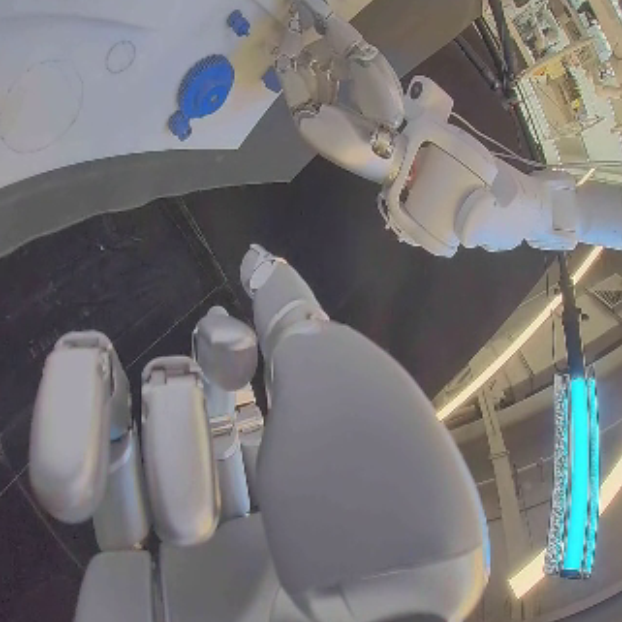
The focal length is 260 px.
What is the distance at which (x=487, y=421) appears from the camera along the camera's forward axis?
2.374 meters

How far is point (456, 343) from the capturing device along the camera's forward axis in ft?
4.161

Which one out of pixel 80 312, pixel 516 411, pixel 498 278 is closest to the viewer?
pixel 80 312

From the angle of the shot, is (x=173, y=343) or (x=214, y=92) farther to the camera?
(x=173, y=343)

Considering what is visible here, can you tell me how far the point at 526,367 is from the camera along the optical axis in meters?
2.655

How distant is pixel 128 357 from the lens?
2.503ft

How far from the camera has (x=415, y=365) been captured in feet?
4.233

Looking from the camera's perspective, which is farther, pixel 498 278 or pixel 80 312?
pixel 498 278

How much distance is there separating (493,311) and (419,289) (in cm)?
48.1

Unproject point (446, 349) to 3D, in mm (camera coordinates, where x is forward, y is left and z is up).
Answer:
(1277, -718, -148)

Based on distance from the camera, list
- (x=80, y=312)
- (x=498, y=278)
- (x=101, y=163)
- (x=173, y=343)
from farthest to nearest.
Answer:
1. (x=498, y=278)
2. (x=173, y=343)
3. (x=80, y=312)
4. (x=101, y=163)

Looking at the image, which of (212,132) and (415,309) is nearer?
(212,132)

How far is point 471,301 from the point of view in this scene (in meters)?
1.202

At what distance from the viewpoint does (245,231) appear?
3.437 ft

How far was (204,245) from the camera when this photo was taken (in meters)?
1.022

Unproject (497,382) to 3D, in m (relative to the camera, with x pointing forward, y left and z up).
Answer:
(2.915, -2.471, -0.678)

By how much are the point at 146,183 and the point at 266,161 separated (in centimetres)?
32.5

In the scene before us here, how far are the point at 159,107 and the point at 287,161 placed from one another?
1.646 feet

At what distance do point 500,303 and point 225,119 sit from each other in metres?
1.455

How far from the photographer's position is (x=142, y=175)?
11.56 inches

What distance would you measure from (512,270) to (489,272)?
6.65 inches

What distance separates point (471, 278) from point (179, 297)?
52.33 inches

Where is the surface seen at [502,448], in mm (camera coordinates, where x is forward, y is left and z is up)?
(1983, -1868, -986)
